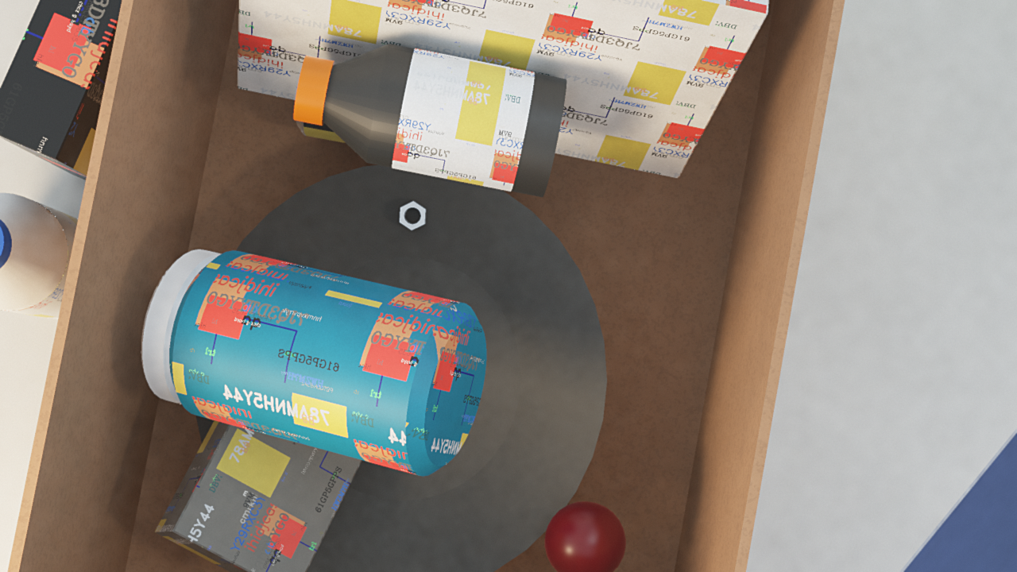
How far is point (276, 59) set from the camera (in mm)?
818

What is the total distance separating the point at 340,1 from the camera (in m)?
0.77

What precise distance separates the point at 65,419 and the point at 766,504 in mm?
386

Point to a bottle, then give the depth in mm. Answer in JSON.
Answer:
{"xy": [438, 115], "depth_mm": 760}

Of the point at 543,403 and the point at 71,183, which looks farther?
the point at 71,183

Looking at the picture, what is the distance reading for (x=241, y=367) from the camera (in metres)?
0.76

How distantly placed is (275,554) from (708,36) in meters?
0.32

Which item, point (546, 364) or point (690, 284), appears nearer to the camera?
point (546, 364)

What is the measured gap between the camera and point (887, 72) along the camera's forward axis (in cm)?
94.4

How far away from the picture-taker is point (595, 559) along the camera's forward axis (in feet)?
2.69

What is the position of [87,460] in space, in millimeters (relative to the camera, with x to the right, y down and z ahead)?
(-194, 81, 793)

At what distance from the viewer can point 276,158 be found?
93.8cm

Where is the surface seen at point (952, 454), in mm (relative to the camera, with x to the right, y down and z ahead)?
(241, 91, 931)

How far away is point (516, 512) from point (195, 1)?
0.979 feet

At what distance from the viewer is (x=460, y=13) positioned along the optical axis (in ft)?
2.49

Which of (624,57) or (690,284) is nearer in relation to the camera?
(624,57)

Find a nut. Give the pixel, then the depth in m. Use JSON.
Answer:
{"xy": [404, 218], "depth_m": 0.876}

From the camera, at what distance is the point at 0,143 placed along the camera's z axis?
3.089 feet

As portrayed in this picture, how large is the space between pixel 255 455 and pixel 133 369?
79mm
